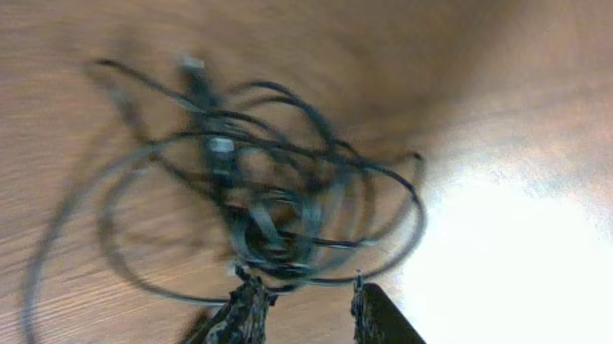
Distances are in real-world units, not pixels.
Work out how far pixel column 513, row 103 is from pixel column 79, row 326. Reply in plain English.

The 3D distance between pixel column 513, row 103 and pixel column 79, row 326 comes to 339 mm.

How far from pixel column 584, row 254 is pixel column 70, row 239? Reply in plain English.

The Euclidean distance from pixel column 70, row 239 to pixel column 584, row 254 measures 388 mm.

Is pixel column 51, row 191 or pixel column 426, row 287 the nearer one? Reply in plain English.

Between pixel column 51, row 191 and pixel column 426, row 287, the lens is nearest to pixel column 51, row 191.

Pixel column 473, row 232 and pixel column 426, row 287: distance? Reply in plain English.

Pixel column 473, row 232 and pixel column 426, row 287 are 56 mm apart.

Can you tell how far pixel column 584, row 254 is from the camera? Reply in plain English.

The distance from the camera to pixel column 584, row 254 comes out to 361 mm.

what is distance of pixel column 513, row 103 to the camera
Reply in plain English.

The camera sees pixel column 513, row 103 at a depth of 337 mm.

